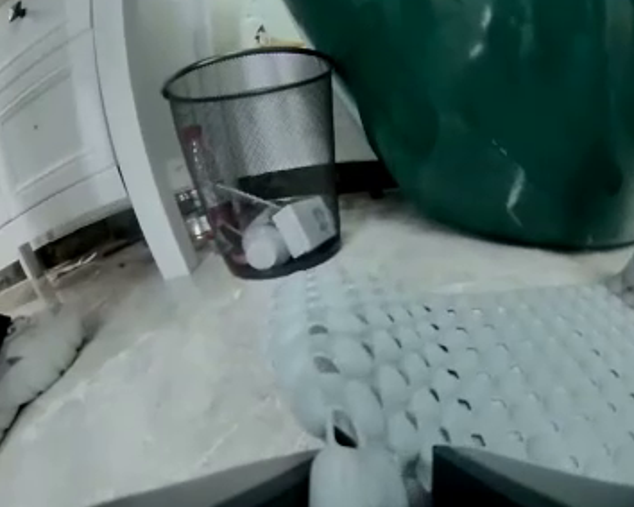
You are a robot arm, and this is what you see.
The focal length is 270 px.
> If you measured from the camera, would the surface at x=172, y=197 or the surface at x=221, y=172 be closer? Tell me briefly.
Going with the surface at x=221, y=172.
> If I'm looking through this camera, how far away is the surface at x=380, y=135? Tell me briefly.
Somewhere near 428 mm.
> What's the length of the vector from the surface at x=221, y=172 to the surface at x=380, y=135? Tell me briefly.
Approximately 245 mm.
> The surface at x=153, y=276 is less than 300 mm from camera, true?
No.
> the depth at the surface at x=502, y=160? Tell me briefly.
Close to 305 mm.
